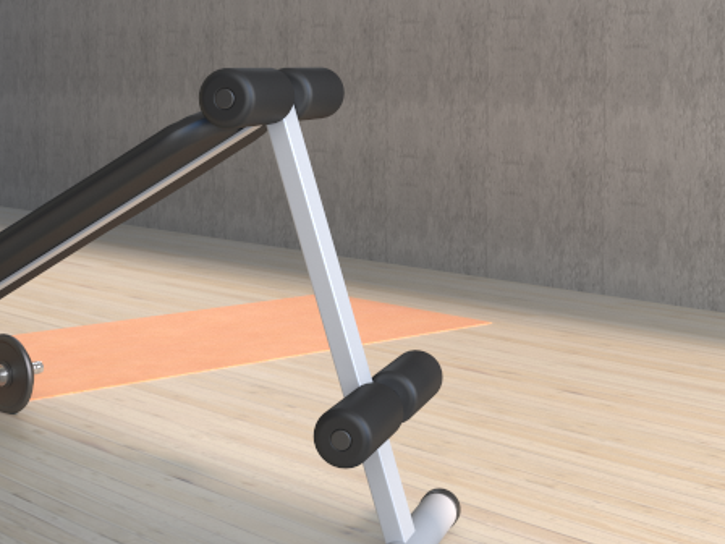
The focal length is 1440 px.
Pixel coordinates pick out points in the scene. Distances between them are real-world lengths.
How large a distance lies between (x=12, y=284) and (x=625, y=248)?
9.09 ft

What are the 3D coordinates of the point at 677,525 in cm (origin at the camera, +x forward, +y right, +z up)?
(244, 51, -41)

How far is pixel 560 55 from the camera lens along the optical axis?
190 inches

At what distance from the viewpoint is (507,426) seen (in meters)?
3.07

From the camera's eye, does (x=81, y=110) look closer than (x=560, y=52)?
No

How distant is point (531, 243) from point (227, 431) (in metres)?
2.24

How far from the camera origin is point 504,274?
5.11 metres

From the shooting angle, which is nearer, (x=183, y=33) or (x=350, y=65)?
(x=350, y=65)

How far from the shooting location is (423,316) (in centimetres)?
436

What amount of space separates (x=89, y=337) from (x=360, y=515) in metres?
1.70

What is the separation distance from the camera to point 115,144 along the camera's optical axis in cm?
681

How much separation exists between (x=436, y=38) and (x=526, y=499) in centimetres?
295

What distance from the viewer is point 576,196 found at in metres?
4.85

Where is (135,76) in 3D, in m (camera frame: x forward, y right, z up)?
(6.64, -1.07, 0.91)

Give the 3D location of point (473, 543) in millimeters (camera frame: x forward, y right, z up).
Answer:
(2324, 171, -424)

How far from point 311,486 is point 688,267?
2.28 metres

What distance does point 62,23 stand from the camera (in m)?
7.06

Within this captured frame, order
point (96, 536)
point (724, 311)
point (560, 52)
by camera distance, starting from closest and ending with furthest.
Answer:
point (96, 536) < point (724, 311) < point (560, 52)

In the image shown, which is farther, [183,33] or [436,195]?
[183,33]

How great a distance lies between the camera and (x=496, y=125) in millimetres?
5070

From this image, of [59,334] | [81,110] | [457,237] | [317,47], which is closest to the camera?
[59,334]

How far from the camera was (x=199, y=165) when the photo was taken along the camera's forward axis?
7.31ft

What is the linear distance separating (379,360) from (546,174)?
1452mm
